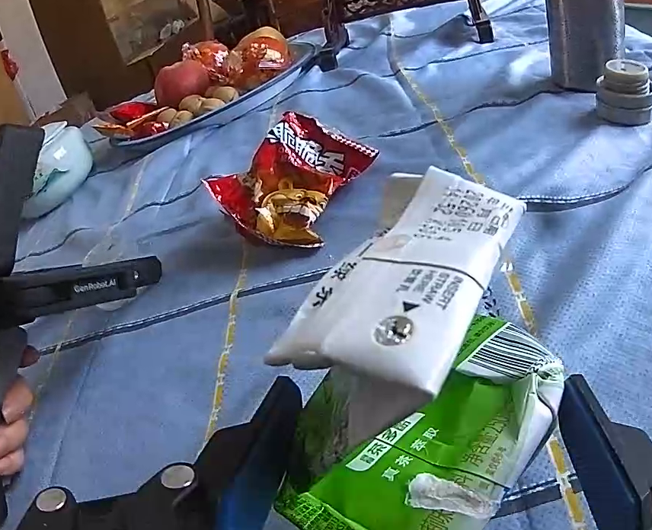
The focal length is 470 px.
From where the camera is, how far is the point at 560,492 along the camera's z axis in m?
0.132

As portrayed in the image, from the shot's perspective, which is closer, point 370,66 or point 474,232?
point 474,232

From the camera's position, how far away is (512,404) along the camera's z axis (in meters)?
0.092

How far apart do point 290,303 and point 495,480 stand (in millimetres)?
178

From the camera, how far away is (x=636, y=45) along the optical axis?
0.370m

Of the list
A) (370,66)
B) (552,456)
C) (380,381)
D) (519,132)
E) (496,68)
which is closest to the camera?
(380,381)

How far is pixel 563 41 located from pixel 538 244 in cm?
23.3

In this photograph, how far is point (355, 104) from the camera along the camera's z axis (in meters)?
0.450

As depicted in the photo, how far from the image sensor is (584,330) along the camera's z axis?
0.174 m

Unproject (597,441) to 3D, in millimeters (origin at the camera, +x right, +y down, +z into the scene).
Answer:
(50, 35, 74)

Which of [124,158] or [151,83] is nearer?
[124,158]

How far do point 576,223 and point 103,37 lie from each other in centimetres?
254.3

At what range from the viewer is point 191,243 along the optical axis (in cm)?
33.9

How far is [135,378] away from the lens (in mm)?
251

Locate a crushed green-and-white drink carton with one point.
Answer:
(421, 394)

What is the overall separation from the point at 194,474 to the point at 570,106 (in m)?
0.371

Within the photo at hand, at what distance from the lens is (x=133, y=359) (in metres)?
0.264

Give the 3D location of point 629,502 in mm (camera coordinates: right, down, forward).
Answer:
(48, 40, 58)
